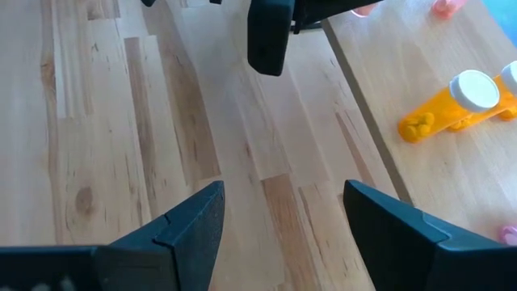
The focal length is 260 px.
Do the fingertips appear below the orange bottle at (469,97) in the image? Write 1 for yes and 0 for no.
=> 1.
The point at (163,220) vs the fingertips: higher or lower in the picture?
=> Lower.
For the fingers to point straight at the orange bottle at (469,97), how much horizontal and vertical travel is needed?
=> Right 0.11 metres, up 0.03 metres.
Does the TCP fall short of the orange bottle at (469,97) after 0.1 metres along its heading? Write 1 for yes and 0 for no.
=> 0
